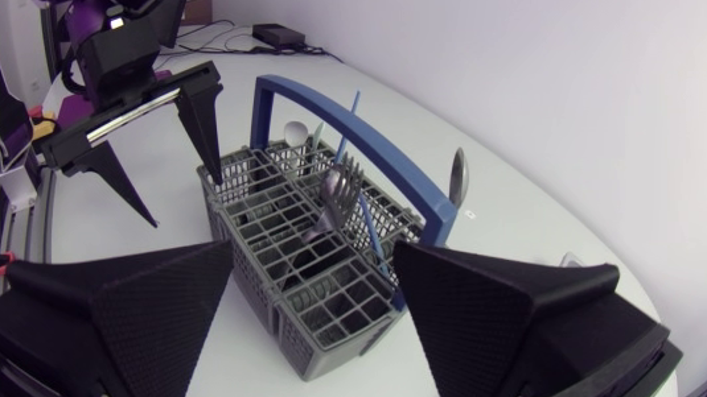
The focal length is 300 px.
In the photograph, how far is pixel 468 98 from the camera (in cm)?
69.7

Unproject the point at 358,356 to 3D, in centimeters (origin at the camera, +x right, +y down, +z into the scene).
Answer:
(1.0, 16.7, 28.5)

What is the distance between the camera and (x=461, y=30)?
631mm

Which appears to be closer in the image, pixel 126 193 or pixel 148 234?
pixel 126 193

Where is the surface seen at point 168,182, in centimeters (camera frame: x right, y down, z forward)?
(-28.4, -2.0, 40.1)

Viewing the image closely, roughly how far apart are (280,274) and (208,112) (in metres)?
0.138

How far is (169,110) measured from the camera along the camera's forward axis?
554 mm

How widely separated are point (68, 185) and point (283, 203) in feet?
1.367

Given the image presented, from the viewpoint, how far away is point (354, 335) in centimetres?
18.4

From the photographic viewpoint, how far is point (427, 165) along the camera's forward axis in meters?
0.578

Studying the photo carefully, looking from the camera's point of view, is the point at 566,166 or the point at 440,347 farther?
the point at 566,166

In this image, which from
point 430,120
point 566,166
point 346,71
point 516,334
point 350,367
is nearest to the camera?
point 516,334

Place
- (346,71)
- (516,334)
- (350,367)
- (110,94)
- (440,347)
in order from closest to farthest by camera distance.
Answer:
(516,334), (440,347), (110,94), (350,367), (346,71)

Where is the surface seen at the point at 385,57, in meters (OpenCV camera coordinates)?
(0.106, -0.426, 0.842)

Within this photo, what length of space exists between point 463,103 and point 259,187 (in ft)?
2.031

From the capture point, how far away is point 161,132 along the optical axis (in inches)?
19.32

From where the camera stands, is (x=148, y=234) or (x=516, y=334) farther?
(x=148, y=234)

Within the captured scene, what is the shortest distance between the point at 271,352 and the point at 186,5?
7.649 feet

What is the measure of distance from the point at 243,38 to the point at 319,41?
32.8 centimetres

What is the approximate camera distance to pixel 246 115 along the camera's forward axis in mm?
589

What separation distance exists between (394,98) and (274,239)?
0.677m

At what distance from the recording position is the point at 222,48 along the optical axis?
926 mm

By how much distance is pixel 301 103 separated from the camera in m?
0.210
